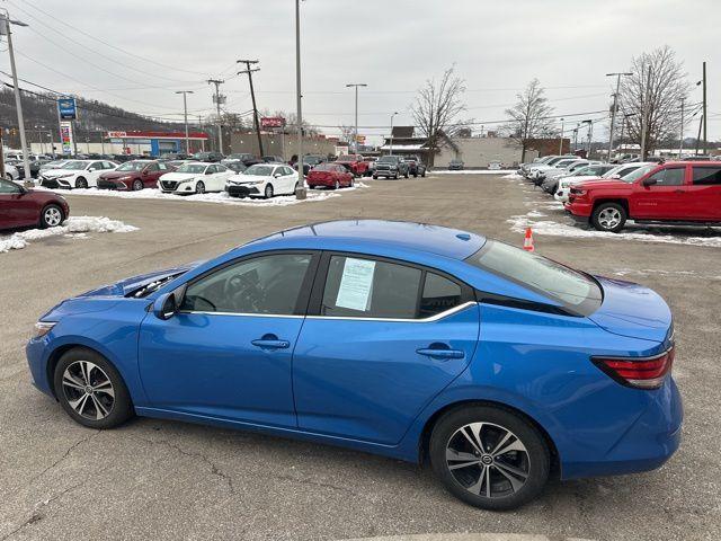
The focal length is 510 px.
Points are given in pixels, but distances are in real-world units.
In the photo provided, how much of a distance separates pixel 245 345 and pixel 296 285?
18.6 inches

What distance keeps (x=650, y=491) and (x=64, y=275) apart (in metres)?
8.72

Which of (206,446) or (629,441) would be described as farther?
(206,446)

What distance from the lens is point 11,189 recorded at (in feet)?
38.5

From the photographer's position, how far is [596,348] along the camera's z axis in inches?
99.0

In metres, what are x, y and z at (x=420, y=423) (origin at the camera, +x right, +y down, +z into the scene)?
(0.33, 0.85, 2.80)

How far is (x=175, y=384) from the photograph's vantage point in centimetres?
330

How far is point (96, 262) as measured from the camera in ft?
31.3

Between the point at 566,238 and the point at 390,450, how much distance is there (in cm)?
1123

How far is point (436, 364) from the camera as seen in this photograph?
2676 mm

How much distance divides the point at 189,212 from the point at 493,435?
16.8 meters

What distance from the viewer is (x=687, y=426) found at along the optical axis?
3.69 m

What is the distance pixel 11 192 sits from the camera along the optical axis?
38.3ft

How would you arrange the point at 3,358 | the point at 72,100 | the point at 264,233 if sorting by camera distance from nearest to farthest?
1. the point at 3,358
2. the point at 264,233
3. the point at 72,100

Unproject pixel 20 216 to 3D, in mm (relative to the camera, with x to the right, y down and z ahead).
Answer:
(-8026, -1264, 11938)

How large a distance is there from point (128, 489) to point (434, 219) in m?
14.1

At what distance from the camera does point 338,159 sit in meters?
45.3

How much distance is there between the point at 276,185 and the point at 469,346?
21.9 metres

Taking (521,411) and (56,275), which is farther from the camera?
(56,275)

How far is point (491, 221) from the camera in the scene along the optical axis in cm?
1584

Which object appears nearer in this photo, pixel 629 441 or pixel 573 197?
pixel 629 441

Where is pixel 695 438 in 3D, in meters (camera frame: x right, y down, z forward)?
(2.34, 1.17, 3.52)

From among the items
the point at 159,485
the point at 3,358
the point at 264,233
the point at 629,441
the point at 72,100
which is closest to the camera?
the point at 629,441
